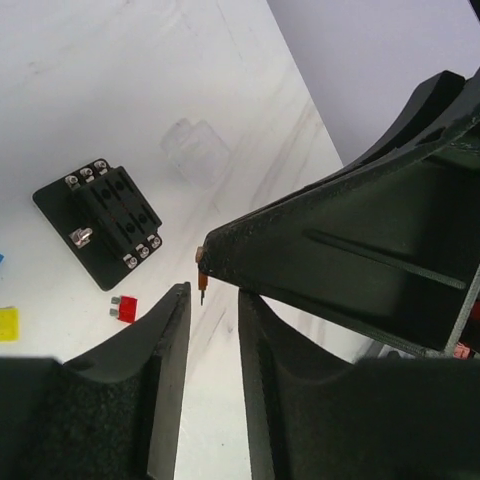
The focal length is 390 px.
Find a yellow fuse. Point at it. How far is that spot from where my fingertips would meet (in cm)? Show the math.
Where the fingertips would meet: at (197, 288), depth ≈ 15.0 cm
Yellow fuse: at (4, 319), depth ≈ 23.0 cm
Forward = object depth - fingertip depth = 23.0 - 15.0 = 8.0 cm
Right of the fingertips ≈ -11.7 cm
Down from the fingertips ≈ 2.8 cm
Total distance = sqrt(forward^2 + right^2 + down^2) = sqrt(8.0^2 + (-11.7)^2 + 2.8^2) = 14.4 cm
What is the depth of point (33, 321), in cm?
24.2
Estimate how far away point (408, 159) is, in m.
0.115
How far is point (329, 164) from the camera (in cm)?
62.6
